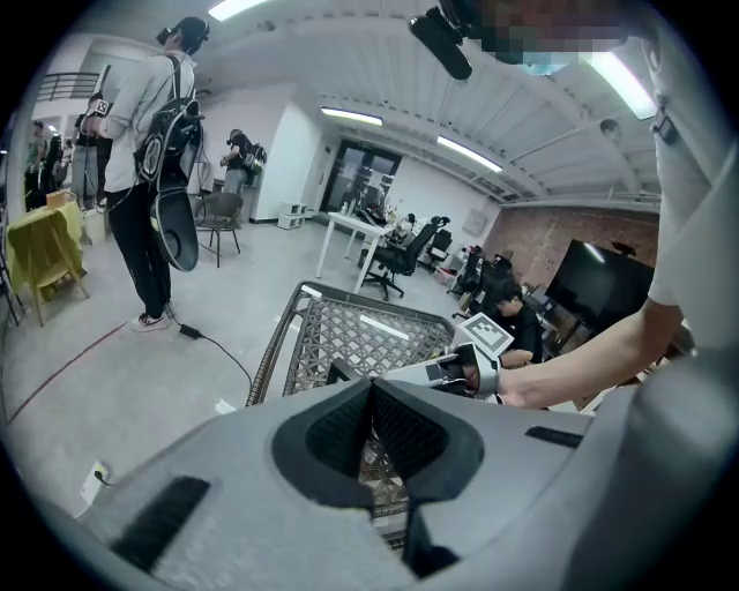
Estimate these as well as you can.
How far off is point (480,225) from whoever took this picture?
A) 407cm B) 809cm C) 205cm
Answer: A)
How far off is point (253,343) from whoever took this picture?
A) 69cm B) 99cm
Answer: B)
How far off is point (449,257) from whoever took this picture?
A) 453cm B) 728cm
Answer: A)
How far off is point (428,170) from whoever took this picture?
A) 272cm B) 391cm
Answer: B)
How far off is point (292,278) from whoever took this picture?
A) 349cm B) 180cm
Answer: B)
How far off is point (321,203) from whoever took this picture?
A) 738cm B) 486cm C) 1120cm
Answer: B)
Where along the depth axis is point (418,315), counting from the camera?
A) 24cm B) 40cm C) 14cm D) 67cm
Answer: D)
How far is point (253,343) away from point (418,315)?
A) 12cm B) 24cm C) 102cm D) 50cm
Answer: C)
